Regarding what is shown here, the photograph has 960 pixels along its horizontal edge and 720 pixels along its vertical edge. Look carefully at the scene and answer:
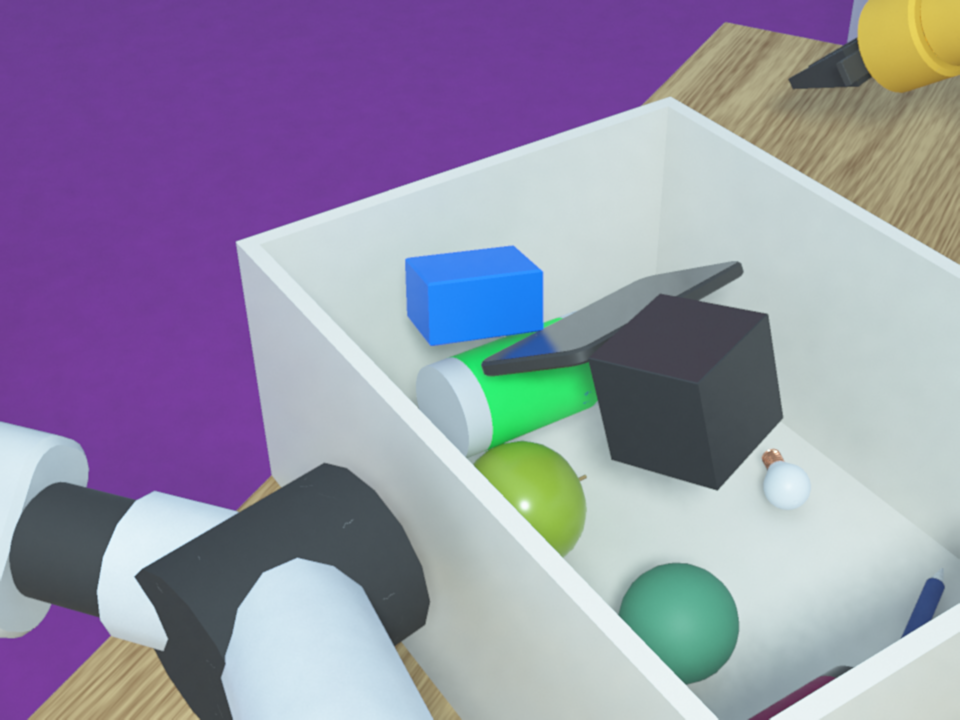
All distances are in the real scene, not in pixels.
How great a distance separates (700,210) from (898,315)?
163mm

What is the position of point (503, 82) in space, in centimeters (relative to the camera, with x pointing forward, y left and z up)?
(329.6, -5.8, 68.7)

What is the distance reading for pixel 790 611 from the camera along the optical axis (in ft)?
2.367

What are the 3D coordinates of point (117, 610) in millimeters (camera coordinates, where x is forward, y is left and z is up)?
(562, 153, -106)

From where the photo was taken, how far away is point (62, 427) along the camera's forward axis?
2.278 m

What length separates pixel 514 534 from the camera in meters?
0.538

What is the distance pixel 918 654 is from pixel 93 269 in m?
2.388

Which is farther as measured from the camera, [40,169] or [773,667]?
[40,169]

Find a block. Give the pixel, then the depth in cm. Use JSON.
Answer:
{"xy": [474, 294], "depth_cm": 70.2}

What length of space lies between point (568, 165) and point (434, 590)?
29.6 centimetres

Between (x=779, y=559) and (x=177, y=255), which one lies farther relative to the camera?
(x=177, y=255)

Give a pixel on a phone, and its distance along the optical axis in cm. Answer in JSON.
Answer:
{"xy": [604, 320], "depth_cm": 69.4}

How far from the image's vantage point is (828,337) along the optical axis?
779 mm

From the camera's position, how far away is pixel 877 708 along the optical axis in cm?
48.8

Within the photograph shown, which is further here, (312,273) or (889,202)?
(889,202)

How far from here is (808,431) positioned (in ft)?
2.710

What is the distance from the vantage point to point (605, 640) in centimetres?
49.8

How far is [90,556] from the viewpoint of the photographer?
22.44 inches

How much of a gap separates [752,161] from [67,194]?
93.77 inches
